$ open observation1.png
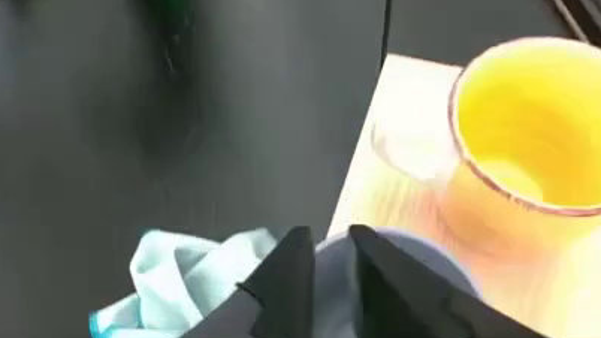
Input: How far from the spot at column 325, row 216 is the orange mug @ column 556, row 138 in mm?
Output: 156 millimeters
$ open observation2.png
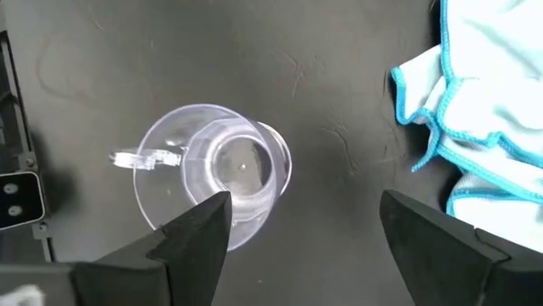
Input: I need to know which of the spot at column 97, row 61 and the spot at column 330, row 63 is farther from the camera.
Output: The spot at column 97, row 61
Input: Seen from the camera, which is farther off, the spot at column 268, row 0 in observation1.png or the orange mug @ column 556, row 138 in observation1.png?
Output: The spot at column 268, row 0 in observation1.png
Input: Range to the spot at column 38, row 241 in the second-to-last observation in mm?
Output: 356 millimeters
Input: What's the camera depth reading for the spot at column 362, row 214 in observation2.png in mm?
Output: 205 millimeters
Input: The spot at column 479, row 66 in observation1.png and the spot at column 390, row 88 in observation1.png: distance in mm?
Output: 121 millimeters
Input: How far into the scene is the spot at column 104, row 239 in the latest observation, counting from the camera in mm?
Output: 247 millimeters
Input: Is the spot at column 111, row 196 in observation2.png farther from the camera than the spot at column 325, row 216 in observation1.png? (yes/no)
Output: No
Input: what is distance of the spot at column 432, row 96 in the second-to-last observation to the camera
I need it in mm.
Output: 337 millimeters
